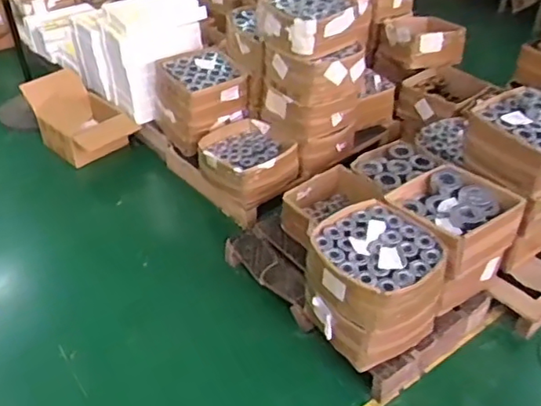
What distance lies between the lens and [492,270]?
1925 mm

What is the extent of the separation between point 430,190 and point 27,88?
6.044 ft

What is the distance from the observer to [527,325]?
1929 mm

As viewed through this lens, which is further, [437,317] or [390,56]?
[390,56]

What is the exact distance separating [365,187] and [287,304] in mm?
533

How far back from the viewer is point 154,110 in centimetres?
254.5

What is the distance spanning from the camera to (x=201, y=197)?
2580 millimetres

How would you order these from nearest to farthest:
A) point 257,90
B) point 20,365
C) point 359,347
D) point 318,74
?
point 359,347 < point 20,365 < point 318,74 < point 257,90

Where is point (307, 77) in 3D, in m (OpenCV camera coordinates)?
(0.138, -0.467, 2.146)

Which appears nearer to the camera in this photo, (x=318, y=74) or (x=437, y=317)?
(x=437, y=317)

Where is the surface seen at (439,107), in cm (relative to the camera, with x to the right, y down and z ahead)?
(75.6, -42.6, 260.1)

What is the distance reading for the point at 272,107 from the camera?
222.8 cm

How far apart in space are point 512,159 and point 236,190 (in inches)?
38.30

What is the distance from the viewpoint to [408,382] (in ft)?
5.86

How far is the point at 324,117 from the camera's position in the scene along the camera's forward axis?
2.34 m

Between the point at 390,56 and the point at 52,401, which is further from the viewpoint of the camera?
the point at 390,56

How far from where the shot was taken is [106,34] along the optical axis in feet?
8.23

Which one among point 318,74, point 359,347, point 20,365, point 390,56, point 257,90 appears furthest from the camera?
point 390,56

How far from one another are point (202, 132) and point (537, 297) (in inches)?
56.44

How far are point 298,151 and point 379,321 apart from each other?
3.016ft

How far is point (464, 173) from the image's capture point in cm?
193.5

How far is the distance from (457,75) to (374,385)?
1627 mm

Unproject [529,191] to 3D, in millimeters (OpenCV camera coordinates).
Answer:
(806, -35, 1815)
